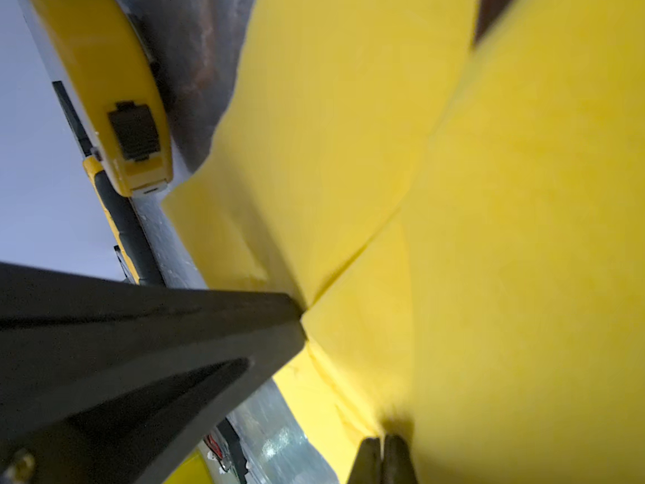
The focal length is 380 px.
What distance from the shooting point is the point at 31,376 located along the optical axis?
0.080 m

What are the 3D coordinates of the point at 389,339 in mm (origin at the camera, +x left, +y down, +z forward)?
(-14, 19, 77)

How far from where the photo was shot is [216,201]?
0.129m

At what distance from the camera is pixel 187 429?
10.7 cm

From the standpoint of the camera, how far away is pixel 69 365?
0.273 feet

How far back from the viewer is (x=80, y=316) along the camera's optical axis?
0.092 metres

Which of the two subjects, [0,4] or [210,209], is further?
[0,4]

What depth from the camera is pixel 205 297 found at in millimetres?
103

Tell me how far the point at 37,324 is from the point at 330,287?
6.2 cm

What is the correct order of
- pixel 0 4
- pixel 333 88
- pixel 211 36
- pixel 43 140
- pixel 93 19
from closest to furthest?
pixel 333 88 → pixel 211 36 → pixel 93 19 → pixel 0 4 → pixel 43 140

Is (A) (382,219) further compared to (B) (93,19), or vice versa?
(B) (93,19)

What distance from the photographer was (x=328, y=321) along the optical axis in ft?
0.309

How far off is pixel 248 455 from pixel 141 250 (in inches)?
6.94

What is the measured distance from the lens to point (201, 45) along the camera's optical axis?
106 mm

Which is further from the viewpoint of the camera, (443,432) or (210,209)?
(210,209)

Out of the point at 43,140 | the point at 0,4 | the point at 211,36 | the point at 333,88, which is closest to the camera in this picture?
the point at 333,88

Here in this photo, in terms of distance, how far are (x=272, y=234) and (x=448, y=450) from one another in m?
0.065

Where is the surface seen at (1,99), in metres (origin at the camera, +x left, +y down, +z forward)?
(0.368, -0.156, 0.505)

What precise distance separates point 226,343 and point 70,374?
30 mm

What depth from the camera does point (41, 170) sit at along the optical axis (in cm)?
55.3

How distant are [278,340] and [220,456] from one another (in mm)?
330

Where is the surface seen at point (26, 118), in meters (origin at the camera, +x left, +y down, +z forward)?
(0.354, -0.141, 0.523)

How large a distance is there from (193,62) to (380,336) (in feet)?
0.296
